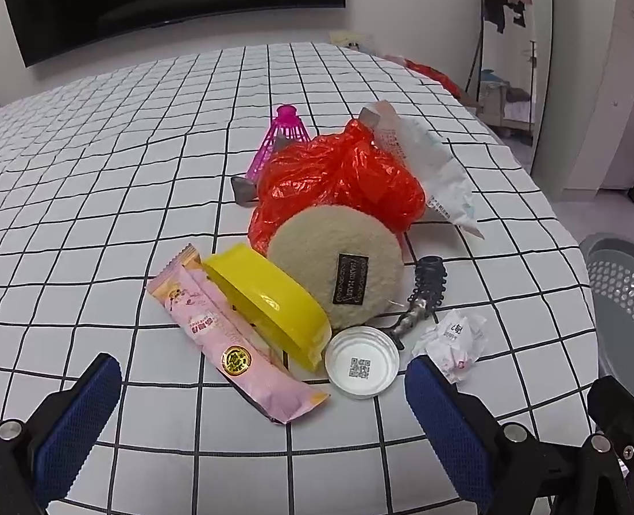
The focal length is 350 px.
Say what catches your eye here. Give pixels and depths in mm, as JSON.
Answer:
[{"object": "grid-checked tablecloth", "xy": [34, 218], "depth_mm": 267}, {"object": "pink wrapper", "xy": [232, 341], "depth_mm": 170}]

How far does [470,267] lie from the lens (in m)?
0.24

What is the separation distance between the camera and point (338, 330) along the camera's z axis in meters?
0.20

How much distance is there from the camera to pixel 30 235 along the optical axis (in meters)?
0.25

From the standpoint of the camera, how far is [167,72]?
536mm

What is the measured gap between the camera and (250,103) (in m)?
0.41

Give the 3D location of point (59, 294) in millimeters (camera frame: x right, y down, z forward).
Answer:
(-189, 28, 209)

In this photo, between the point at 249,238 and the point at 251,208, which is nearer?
the point at 249,238

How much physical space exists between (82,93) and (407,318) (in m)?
0.67

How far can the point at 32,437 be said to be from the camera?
53 millimetres

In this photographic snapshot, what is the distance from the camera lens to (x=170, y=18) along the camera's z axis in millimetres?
1054

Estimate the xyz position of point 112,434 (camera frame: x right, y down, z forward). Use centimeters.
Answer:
(-10.8, 9.8, 15.1)

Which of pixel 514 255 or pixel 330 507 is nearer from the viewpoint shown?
pixel 330 507

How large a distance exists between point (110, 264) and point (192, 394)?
0.415ft

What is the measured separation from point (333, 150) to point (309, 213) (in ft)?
0.17

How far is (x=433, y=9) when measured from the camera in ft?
3.91

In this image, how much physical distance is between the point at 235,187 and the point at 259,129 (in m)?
0.13

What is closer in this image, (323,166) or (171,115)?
(323,166)
